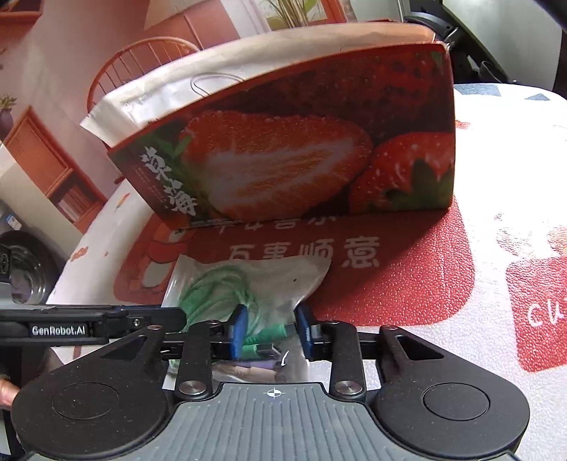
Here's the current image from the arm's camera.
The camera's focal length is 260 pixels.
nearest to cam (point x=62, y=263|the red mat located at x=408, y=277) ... the red mat located at x=408, y=277
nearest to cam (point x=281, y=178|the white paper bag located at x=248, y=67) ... the white paper bag located at x=248, y=67
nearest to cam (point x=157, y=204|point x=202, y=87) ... point x=202, y=87
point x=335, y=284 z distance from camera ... 184 mm
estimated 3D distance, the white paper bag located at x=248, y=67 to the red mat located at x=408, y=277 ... 178 mm
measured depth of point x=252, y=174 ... 208 mm
